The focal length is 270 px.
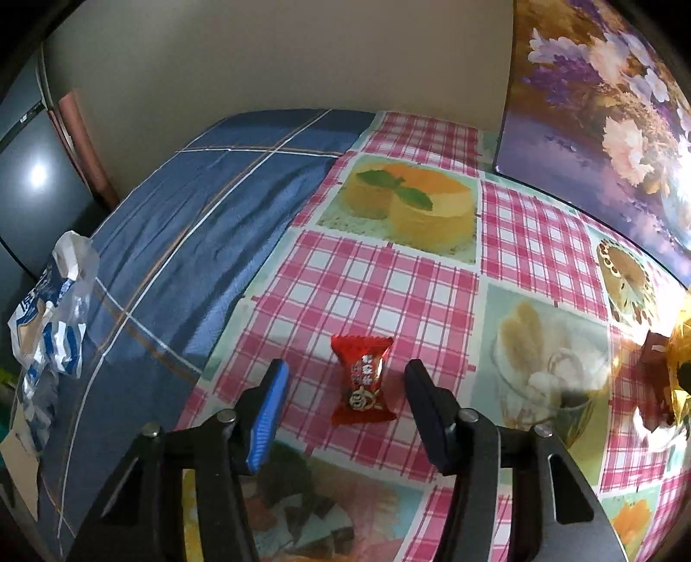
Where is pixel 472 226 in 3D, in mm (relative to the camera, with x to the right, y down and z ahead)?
(97, -53, 180)

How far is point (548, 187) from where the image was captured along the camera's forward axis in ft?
0.66

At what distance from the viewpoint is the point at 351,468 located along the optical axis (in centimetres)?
10.5

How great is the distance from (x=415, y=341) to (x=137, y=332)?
189 mm

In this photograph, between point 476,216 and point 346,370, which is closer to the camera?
point 346,370

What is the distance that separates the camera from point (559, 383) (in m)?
0.11

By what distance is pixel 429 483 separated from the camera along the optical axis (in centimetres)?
9.8

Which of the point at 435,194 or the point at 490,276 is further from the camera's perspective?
the point at 435,194

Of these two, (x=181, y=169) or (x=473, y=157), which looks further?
(x=181, y=169)

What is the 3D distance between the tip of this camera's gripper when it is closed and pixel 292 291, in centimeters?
5.7

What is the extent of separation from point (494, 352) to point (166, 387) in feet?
0.64

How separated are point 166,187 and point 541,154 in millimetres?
423

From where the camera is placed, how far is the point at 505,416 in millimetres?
110

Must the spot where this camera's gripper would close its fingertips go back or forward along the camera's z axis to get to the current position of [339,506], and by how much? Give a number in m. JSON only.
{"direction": "back", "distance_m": 0.035}

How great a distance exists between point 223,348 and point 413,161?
0.23 metres

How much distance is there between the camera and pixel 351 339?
0.12m

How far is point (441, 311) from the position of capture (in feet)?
0.48

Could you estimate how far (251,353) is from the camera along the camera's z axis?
13.9 cm

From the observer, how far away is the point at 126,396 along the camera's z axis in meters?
0.12

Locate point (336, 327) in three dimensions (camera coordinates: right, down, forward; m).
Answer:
(-0.004, 0.016, 0.144)

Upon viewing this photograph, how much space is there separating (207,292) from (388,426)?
5.45 inches

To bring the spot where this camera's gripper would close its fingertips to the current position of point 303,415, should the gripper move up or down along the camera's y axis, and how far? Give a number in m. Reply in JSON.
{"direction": "down", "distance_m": 0.023}

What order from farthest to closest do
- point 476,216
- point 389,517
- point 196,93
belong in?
point 196,93, point 476,216, point 389,517

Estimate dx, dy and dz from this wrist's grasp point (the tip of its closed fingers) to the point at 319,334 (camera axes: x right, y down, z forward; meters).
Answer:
(-0.013, -0.015, 0.012)

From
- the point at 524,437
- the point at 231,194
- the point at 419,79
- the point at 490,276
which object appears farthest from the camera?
the point at 419,79

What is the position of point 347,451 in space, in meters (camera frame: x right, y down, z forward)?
(0.002, 0.072, 0.110)

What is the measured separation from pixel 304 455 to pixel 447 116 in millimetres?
400
